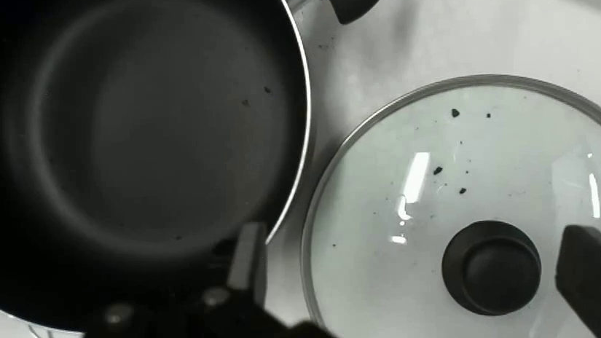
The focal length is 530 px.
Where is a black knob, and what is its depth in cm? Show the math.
Position in the image: (492, 272)
Edge pixels: (441, 262), (540, 273)
Apparent size = √((540 - 441)² + (273 - 262)²) = 100 px
Real size ≈ 6.3 cm
Distance from the camera = focal length · real size / apparent size = 530 · 6.3 / 100 = 33.4 cm
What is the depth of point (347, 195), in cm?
38.5
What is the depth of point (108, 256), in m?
0.397
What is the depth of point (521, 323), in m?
0.377
